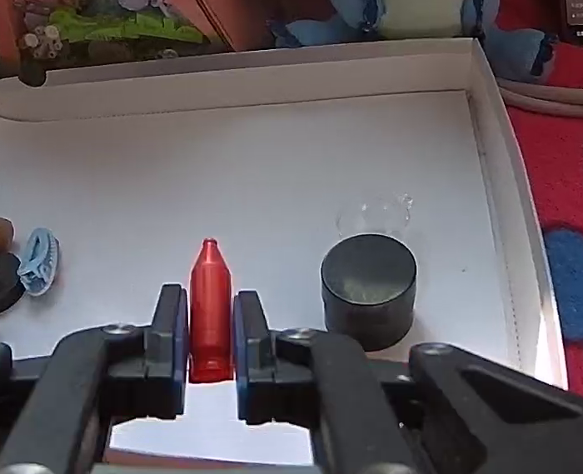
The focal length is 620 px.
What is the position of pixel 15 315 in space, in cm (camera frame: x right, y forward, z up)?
(-11.9, 25.2, -3.7)

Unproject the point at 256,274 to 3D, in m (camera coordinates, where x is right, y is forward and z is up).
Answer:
(-0.014, 0.256, -0.015)

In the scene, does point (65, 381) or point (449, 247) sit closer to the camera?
point (65, 381)

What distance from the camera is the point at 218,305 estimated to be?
5.17 inches

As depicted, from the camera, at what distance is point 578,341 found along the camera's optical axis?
0.213 metres

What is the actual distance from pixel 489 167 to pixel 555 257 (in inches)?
2.17

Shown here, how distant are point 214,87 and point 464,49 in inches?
5.46

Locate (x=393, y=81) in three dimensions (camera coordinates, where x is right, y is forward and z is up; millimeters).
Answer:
(56, 323, 82)

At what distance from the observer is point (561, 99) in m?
0.299

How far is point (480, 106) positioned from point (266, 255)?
13.1cm

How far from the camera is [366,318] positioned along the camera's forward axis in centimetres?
20.9

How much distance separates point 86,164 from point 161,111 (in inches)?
2.22

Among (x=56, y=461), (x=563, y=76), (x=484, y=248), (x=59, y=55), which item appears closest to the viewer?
(x=56, y=461)

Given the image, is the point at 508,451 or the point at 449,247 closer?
the point at 508,451

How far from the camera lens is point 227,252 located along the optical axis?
26.7cm

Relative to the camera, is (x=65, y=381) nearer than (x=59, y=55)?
Yes

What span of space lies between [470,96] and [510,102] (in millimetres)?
22

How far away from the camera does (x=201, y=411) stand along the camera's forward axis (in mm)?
214

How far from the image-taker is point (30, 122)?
36.3 cm

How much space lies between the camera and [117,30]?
1.120 feet

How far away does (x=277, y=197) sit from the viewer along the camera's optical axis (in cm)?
28.7

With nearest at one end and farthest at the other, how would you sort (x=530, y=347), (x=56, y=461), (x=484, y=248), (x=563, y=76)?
(x=56, y=461) → (x=530, y=347) → (x=484, y=248) → (x=563, y=76)
